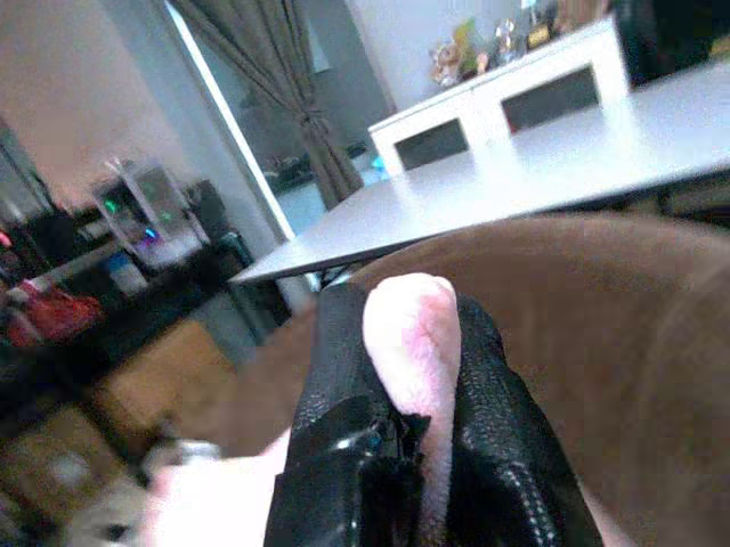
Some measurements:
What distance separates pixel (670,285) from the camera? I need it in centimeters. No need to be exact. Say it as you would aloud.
forty-one centimetres
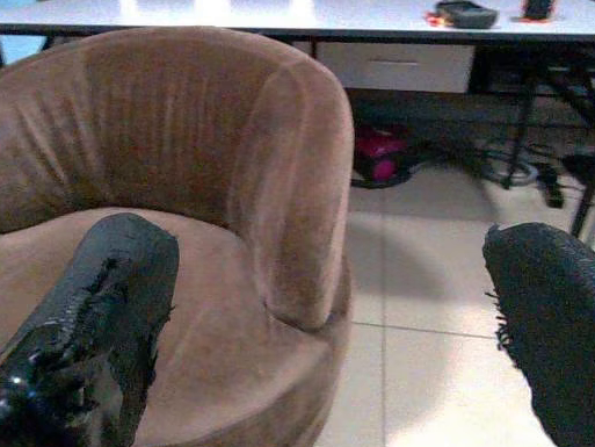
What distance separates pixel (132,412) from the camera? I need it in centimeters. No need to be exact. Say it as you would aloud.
seven centimetres
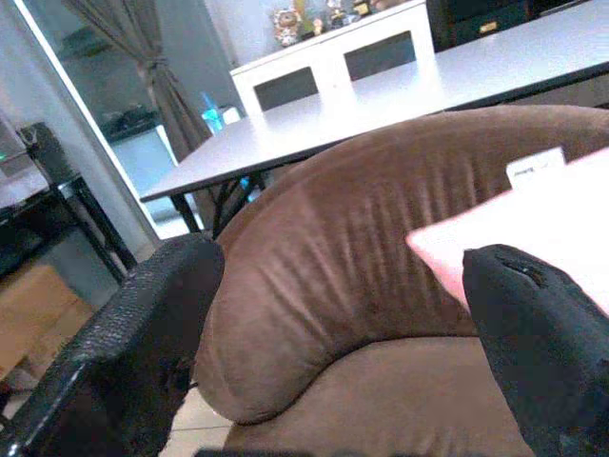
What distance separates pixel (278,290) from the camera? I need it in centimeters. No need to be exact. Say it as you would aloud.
sixty-seven centimetres
